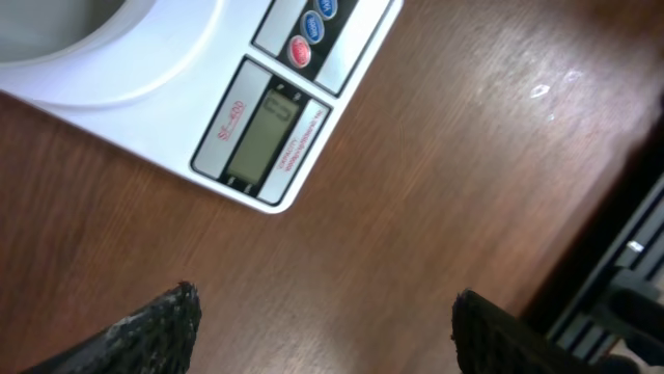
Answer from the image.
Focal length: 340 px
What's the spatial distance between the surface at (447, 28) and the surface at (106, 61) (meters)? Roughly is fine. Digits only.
0.19
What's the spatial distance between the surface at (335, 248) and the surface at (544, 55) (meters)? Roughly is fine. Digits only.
0.19
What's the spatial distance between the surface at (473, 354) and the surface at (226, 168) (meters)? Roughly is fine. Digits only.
0.15
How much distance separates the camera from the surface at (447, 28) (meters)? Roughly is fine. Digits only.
0.21
